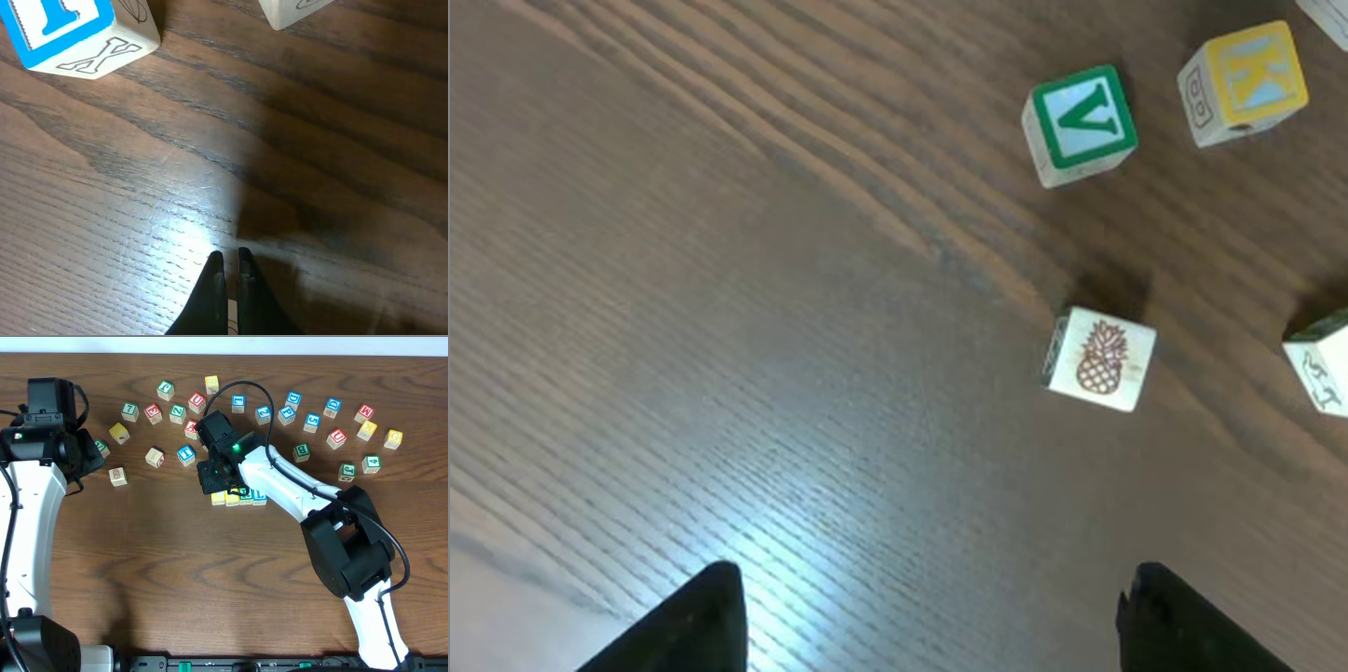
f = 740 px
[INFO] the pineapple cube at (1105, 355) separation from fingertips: 17.1 centimetres.
